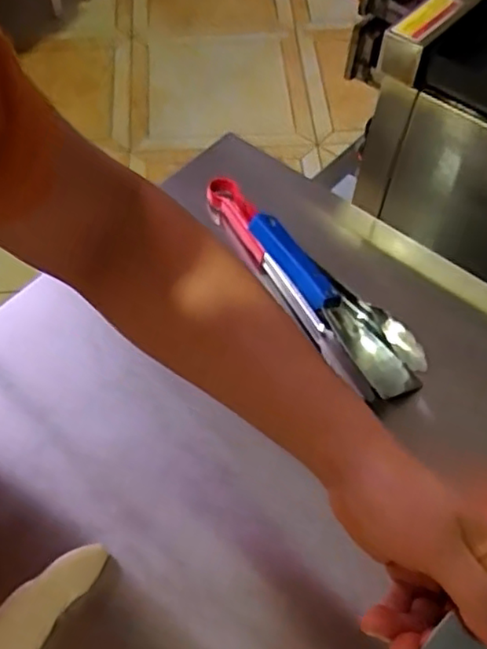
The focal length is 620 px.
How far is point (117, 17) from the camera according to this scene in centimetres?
218.8

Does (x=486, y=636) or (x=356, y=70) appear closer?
(x=486, y=636)

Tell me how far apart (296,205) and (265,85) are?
135.8 centimetres

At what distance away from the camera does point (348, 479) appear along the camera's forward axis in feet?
1.116

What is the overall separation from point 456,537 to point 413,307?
1.684 ft

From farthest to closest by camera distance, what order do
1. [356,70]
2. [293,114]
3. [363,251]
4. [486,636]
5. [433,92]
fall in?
[293,114], [356,70], [363,251], [433,92], [486,636]

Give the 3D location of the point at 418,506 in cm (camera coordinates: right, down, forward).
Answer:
(8.7, 9.1, 31.0)

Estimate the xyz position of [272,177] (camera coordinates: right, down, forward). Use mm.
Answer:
(33, -170, 751)

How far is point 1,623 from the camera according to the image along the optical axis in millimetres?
424

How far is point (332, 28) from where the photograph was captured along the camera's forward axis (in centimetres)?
217.7

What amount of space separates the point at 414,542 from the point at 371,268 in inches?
20.22

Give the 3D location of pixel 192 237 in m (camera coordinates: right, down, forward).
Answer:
(-0.031, -0.052, 0.380)

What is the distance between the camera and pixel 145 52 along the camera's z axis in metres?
1.986

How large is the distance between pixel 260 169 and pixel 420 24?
8.50 inches

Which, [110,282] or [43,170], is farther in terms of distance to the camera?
[110,282]

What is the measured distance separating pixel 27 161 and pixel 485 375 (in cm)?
61.5

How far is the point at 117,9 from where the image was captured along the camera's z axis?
219.4cm

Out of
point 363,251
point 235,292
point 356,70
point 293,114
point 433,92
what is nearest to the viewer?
point 235,292

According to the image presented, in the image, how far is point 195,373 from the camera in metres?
0.390

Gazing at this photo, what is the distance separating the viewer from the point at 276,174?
746 millimetres

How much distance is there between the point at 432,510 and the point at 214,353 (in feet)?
0.490

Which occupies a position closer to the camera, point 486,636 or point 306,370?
point 486,636

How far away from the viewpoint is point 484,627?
29.1cm
